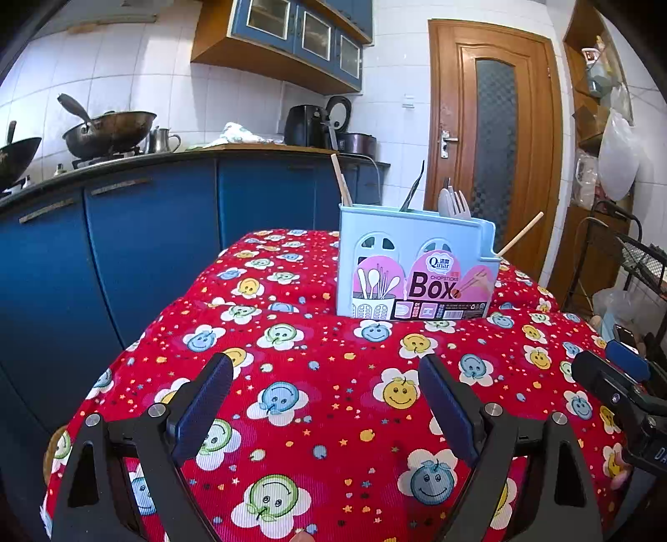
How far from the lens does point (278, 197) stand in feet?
2.825

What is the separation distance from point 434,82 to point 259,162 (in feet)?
4.257

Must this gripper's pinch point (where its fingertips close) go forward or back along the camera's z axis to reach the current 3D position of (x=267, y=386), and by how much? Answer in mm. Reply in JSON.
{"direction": "forward", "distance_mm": 43}

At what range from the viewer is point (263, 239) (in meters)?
0.495

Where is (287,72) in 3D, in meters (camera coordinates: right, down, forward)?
(-0.224, -1.190, 1.064)

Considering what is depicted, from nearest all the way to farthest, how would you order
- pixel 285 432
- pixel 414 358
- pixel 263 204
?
pixel 285 432, pixel 414 358, pixel 263 204

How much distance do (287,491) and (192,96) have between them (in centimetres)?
136.2

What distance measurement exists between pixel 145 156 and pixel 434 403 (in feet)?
2.203

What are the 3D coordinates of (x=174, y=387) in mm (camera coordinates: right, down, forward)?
(-115, 76, 158)

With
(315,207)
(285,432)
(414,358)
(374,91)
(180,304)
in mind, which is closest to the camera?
(285,432)

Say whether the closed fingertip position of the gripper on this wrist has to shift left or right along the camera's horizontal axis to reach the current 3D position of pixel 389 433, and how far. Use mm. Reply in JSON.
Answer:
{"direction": "right", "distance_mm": 39}

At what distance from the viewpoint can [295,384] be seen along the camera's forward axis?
0.581 feet

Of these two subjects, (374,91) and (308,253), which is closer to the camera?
(308,253)

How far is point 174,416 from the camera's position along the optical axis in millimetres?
62

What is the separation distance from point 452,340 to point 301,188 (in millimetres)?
871

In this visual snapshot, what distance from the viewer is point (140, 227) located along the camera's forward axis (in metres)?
0.486

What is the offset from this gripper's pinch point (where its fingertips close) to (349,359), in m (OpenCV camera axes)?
(0.018, 0.025, 0.070)

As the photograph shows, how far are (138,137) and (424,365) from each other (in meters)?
0.904

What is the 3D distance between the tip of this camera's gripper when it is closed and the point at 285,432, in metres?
0.063

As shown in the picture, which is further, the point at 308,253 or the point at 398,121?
the point at 398,121

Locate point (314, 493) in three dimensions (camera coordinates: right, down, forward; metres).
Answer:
(-0.007, 0.109, 0.103)

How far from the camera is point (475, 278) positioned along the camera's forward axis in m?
0.248

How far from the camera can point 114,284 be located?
18.05 inches

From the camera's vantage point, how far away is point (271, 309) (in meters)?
0.287

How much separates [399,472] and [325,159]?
1.104 metres

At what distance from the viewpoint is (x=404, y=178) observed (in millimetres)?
1523
